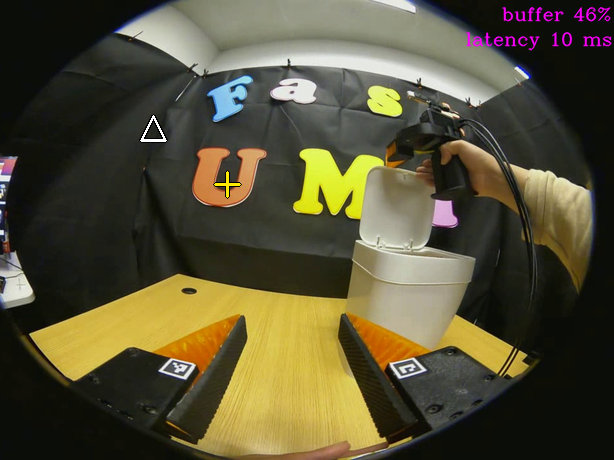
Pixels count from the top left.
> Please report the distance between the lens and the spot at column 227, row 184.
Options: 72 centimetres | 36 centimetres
72 centimetres
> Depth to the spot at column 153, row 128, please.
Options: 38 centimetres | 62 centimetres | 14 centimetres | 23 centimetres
62 centimetres
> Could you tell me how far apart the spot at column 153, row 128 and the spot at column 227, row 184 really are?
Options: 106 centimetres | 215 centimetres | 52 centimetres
52 centimetres
